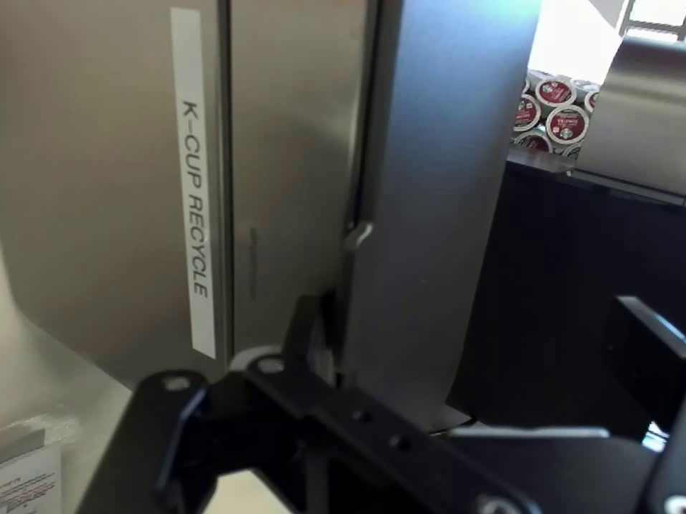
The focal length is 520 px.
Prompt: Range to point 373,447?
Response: 3.3 inches.

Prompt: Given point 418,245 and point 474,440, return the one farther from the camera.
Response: Point 418,245.

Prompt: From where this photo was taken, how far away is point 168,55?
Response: 6.2 inches.

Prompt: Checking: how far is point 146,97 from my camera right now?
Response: 6.7 inches.

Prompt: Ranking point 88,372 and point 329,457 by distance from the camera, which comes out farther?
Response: Point 88,372.

